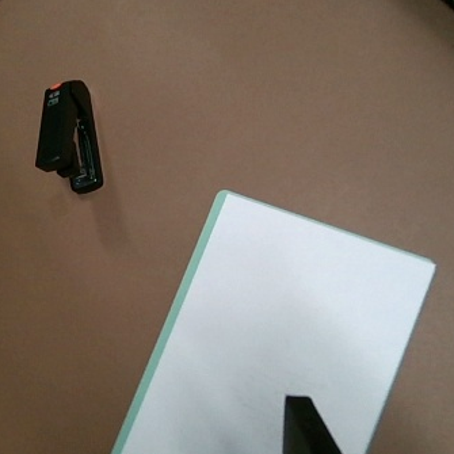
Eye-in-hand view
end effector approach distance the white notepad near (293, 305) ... 34 cm
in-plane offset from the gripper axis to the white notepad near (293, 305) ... Right: 14 cm, down: 7 cm
